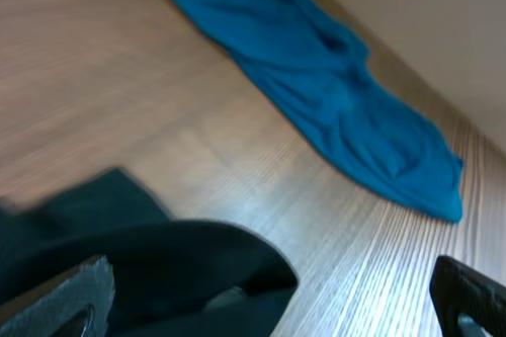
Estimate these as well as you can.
Prompt: What's the left-right separation from the fingertips to the black garment at (x=191, y=271)?
Response: Left 52 mm

Prompt: What's the left-right separation from the fingertips to the blue cloth at (x=298, y=53)?
Response: Right 30 mm

Prompt: Robot, how far forward along the gripper's axis is the black garment at (x=191, y=271) from your fingertips?
Response: ~83 mm

Prompt: Find the distance between the blue cloth at (x=298, y=53) and the camera.
Response: ~433 mm

